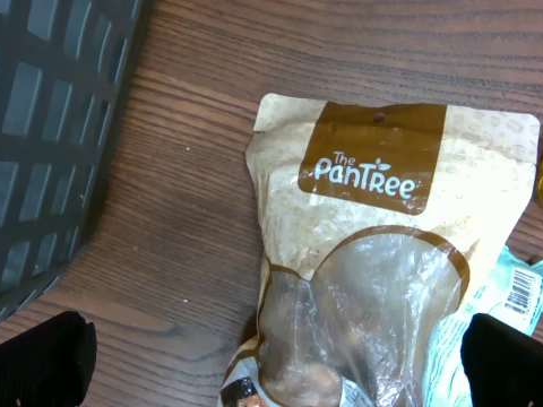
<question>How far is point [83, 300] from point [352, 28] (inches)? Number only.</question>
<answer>10.4</answer>
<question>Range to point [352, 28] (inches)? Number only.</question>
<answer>9.5</answer>
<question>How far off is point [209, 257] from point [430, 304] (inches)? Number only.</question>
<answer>5.6</answer>
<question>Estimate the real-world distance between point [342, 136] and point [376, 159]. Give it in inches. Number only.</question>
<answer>1.0</answer>
